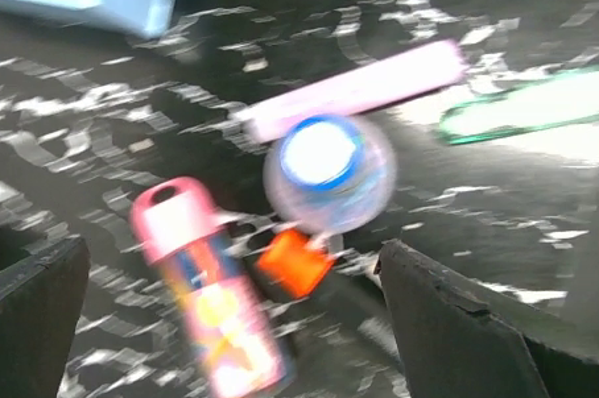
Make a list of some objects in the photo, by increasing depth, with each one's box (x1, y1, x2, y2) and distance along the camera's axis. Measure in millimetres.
1. clear bottle with blue cap: [264, 115, 397, 235]; 186 mm
2. pink marker: [232, 40, 466, 144]; 270 mm
3. orange plastic block: [257, 229, 334, 299]; 294 mm

